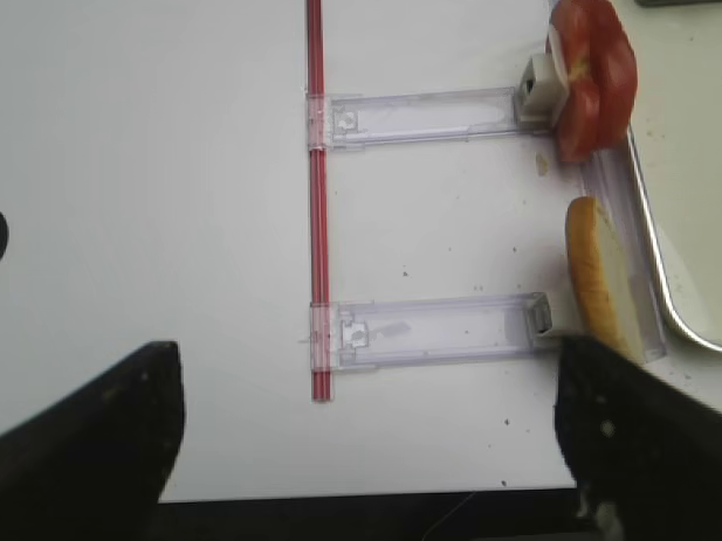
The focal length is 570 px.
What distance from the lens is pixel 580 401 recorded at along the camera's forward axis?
0.108m

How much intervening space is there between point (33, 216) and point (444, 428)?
280 mm

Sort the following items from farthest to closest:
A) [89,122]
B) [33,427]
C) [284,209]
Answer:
[89,122], [284,209], [33,427]

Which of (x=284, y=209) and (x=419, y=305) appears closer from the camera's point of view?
(x=419, y=305)

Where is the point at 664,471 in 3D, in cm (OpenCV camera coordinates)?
(4.3, 2.8, 8.2)

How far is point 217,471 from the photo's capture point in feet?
1.023

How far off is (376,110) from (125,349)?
0.211 m

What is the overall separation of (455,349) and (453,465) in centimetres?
6.0

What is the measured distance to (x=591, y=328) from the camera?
259 mm

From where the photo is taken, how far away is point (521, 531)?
306 mm

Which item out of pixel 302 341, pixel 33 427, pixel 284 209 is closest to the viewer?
pixel 33 427

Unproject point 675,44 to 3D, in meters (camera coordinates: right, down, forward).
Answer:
(0.203, -0.146, 0.366)

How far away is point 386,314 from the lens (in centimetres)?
32.9

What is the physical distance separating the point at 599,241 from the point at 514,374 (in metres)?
0.092

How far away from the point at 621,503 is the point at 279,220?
0.917 ft

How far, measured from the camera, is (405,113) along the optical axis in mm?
366

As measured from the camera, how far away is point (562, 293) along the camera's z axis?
280 millimetres

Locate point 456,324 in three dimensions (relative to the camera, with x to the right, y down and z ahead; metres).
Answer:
(0.054, 0.030, 0.325)

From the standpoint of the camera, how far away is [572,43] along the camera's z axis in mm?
306

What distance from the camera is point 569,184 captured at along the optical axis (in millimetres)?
346

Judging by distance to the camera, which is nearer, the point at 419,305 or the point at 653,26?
the point at 419,305

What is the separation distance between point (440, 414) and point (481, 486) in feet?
0.133

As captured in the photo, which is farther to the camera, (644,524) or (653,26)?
(653,26)
